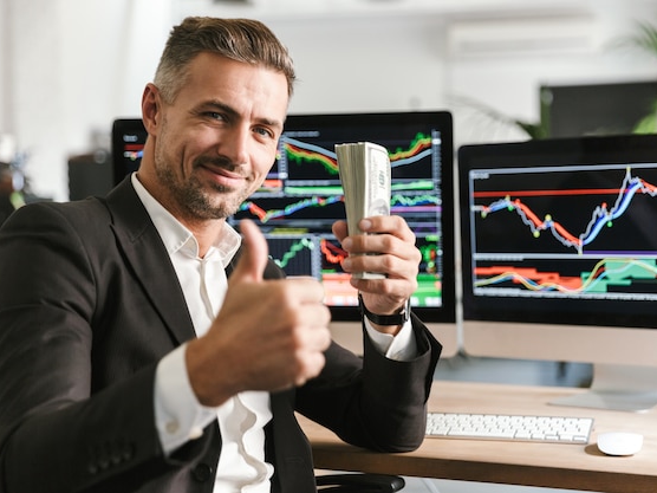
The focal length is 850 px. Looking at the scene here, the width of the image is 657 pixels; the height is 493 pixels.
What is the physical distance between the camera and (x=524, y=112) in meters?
8.00

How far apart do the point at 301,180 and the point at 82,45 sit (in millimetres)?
4917

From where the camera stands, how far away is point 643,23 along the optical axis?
25.1 feet

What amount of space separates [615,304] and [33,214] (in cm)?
109

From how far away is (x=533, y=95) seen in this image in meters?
7.94

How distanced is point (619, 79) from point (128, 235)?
289 inches

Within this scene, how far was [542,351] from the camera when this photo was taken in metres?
1.71

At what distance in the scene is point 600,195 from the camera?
1657 mm

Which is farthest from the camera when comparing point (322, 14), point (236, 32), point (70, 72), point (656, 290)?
point (322, 14)

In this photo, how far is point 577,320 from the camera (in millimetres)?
1680

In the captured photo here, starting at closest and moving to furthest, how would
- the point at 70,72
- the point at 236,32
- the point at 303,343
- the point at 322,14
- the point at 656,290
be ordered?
the point at 303,343
the point at 236,32
the point at 656,290
the point at 70,72
the point at 322,14

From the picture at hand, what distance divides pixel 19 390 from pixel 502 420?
883 millimetres

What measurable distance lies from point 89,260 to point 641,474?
85 centimetres

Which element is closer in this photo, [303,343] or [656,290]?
[303,343]

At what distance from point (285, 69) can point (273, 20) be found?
7.26 metres

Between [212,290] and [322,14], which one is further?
[322,14]

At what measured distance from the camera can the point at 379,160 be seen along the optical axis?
1169 mm

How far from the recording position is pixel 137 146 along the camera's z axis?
6.21 ft

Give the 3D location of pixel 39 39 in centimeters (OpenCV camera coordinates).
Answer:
(-193, -138, 567)

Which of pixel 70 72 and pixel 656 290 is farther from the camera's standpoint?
pixel 70 72

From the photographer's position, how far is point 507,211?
5.65 ft

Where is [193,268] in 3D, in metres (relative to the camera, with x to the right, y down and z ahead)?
(-0.21, 0.04, 1.33)

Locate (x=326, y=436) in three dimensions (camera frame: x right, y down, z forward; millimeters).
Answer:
(-3, 343, 1538)
